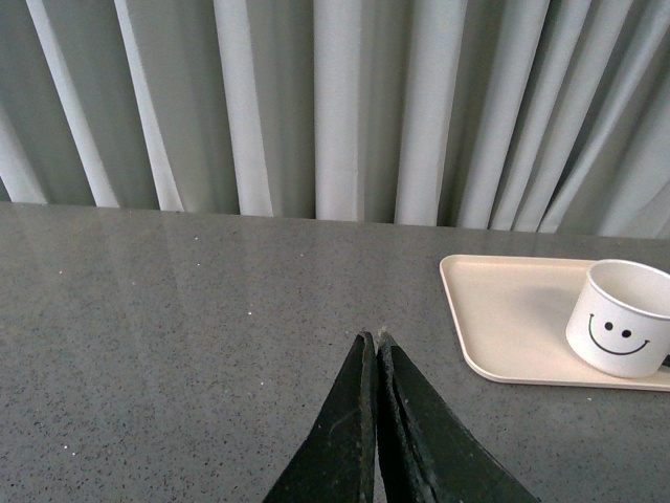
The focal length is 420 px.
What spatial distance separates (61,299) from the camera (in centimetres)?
50.1

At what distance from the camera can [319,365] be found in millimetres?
413

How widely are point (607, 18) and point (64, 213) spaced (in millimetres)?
832

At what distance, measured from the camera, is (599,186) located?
64.0 centimetres

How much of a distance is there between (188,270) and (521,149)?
1.615ft

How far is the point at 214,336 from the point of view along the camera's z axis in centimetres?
44.7

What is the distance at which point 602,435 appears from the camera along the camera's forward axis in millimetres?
353

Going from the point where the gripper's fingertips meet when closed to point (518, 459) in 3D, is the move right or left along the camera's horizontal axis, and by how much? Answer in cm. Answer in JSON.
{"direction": "right", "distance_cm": 14.0}

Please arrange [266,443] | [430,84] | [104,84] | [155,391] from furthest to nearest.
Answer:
1. [104,84]
2. [430,84]
3. [155,391]
4. [266,443]

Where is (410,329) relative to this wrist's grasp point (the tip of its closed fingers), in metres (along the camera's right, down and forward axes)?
(0.076, 0.058, 0.360)

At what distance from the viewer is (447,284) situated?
0.54m

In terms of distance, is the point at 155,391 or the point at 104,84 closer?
the point at 155,391

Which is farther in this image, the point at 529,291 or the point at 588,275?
the point at 529,291

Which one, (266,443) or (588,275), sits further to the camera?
(588,275)

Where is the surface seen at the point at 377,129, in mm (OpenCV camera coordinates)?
(65, -190, 620)

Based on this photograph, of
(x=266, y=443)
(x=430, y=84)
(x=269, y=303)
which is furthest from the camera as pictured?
(x=430, y=84)

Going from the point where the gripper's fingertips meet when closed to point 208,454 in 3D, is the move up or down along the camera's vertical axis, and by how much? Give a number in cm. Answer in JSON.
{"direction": "down", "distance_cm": 13.5}

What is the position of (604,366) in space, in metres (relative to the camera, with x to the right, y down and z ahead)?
(0.264, 0.106, 0.403)

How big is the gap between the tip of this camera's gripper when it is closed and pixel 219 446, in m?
0.29

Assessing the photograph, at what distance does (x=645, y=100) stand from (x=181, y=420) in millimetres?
686

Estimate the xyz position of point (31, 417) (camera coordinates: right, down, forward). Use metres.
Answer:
(-0.260, 0.138, 0.356)

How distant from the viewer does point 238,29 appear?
52.1 centimetres

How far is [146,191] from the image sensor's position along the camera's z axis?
0.72 metres

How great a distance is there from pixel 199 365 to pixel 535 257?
477 mm

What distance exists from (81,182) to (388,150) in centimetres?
53.5

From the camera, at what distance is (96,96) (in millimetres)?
611

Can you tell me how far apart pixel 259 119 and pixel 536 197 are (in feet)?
1.41
